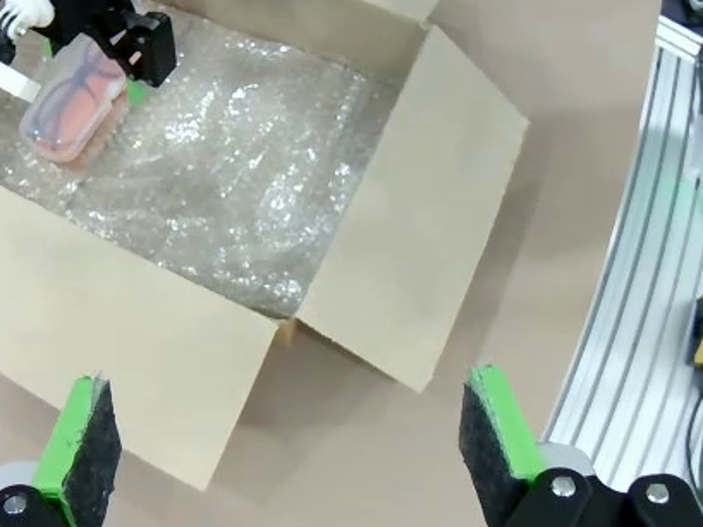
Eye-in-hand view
(1) What's the depth of pixel <358, 95> in this frame?
1. 831 mm
2. 525 mm
Solution: 2.
(2) Compared with pixel <494, 54>, is pixel <287, 460> closer to the camera?
1. No
2. Yes
Solution: 2.
(3) What is the distance between pixel <64, 67> and pixel <611, 364>, measured point to point?
1. 397 mm
2. 635 mm
3. 1016 mm
Solution: 2.
(4) Need the closer of pixel <645, 378> and pixel <64, 67> to the camera.
1. pixel <64, 67>
2. pixel <645, 378>
Solution: 1.
(5) camera to pixel <550, 177> distance pls
1. 534 mm
2. 251 mm
Solution: 1.
(6) Are the camera and pixel <611, 364> separated by more than 1000 mm?
1. Yes
2. No
Solution: 2.
